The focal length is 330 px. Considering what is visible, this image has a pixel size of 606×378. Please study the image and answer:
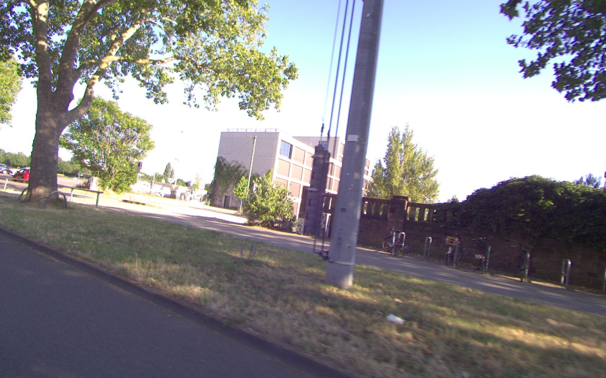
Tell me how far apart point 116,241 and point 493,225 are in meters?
12.6

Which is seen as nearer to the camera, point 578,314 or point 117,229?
point 578,314

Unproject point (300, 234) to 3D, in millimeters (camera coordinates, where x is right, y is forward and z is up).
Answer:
(-140, 16640, -2224)

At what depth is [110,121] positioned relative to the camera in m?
32.3

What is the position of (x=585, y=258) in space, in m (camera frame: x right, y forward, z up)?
(9.73, 11.18, -2.31)

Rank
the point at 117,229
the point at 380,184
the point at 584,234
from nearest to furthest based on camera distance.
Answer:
the point at 117,229 < the point at 584,234 < the point at 380,184

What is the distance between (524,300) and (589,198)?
22.2ft

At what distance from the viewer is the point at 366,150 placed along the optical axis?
6.14 m

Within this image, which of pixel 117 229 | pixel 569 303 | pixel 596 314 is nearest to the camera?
pixel 596 314

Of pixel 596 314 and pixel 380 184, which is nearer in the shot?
pixel 596 314

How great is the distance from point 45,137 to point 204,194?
51.3 m

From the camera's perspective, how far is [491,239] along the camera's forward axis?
12645mm

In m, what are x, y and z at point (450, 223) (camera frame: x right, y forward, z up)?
(6.10, 13.51, -1.38)

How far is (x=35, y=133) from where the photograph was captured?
42.3ft

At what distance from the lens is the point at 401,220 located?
568 inches

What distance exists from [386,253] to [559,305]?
6.05 metres

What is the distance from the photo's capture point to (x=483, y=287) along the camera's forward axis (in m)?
8.26

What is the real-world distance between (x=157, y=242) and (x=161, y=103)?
16.6 meters

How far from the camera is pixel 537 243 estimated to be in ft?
38.5

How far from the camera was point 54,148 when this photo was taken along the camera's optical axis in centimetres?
1309

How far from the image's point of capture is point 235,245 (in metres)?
9.33

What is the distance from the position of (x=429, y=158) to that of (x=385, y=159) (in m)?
3.61
